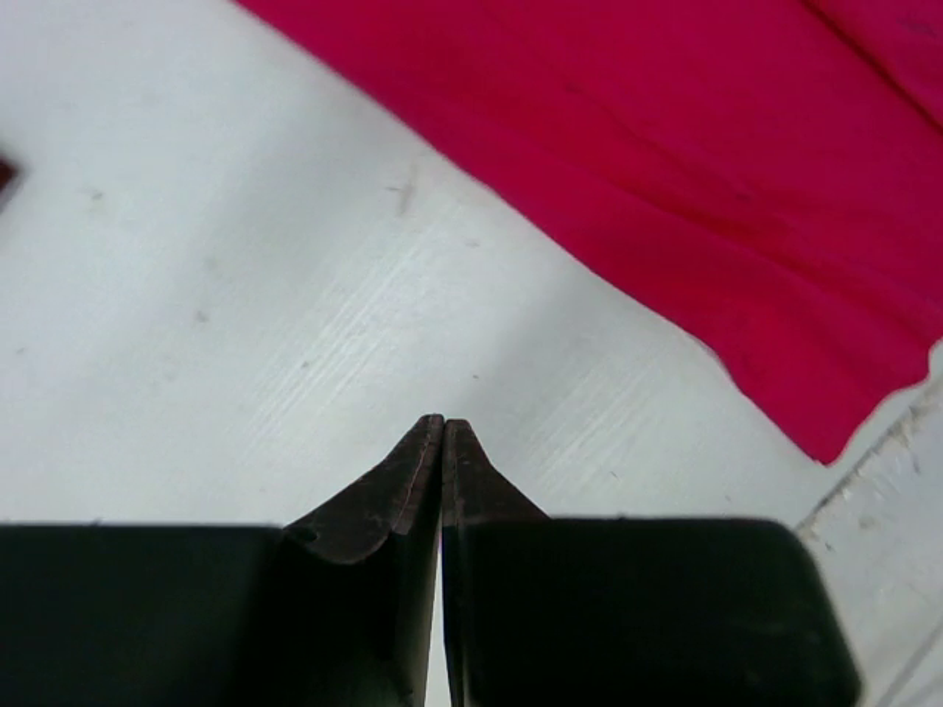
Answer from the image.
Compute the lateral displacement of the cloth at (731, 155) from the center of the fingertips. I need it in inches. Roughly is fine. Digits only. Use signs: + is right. +6
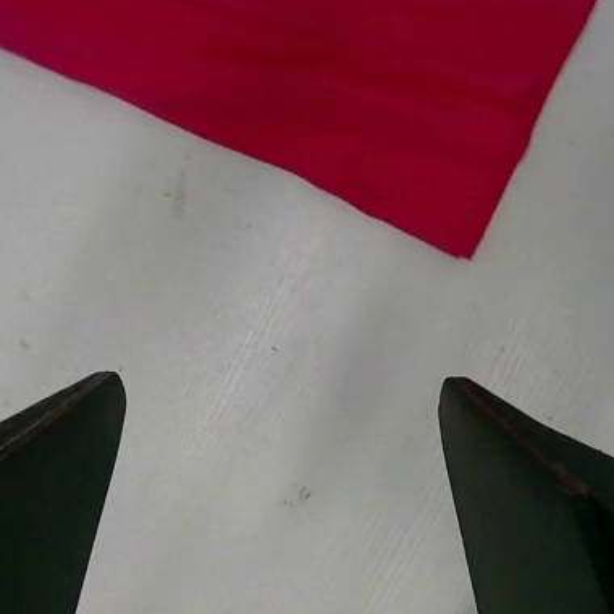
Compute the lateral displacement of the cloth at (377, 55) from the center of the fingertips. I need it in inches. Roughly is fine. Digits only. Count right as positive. +2
